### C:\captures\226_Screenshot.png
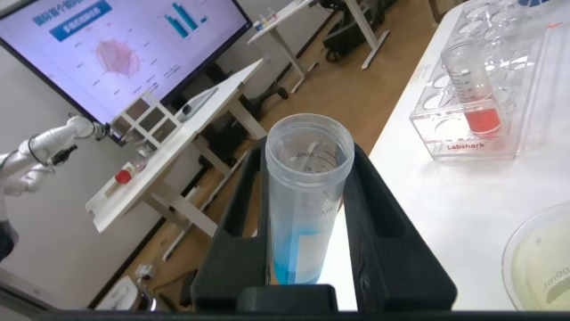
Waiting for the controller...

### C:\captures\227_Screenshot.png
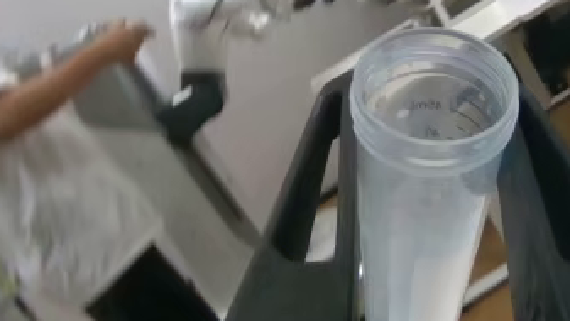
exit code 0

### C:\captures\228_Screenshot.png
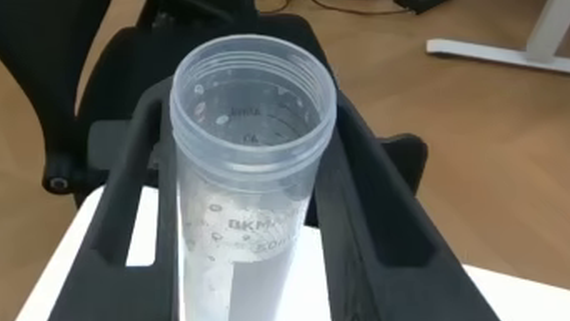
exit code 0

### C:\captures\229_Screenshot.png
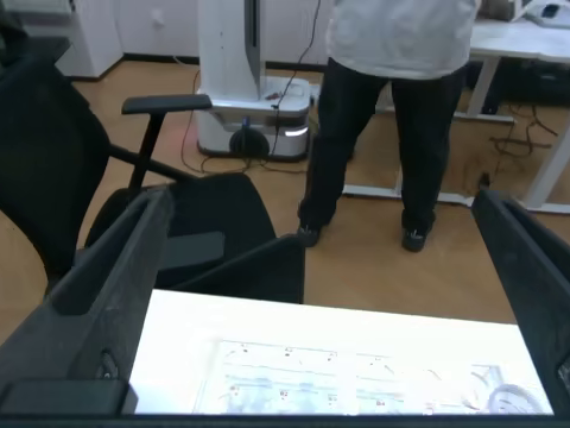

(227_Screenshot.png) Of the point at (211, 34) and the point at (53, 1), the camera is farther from the point at (53, 1).
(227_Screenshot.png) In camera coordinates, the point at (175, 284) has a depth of 1.39m.
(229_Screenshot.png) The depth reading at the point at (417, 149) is 1.22m.
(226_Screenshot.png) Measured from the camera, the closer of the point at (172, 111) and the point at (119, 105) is the point at (119, 105).
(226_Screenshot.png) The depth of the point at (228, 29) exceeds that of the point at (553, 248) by 2.86m.
